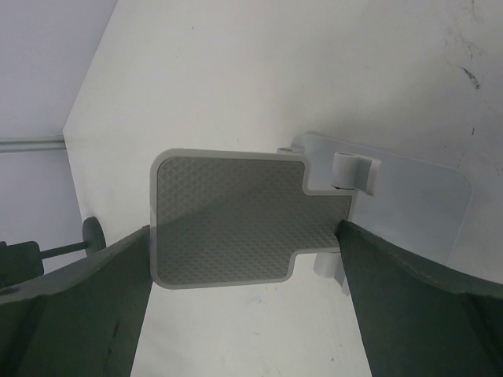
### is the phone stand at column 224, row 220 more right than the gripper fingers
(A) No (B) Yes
A

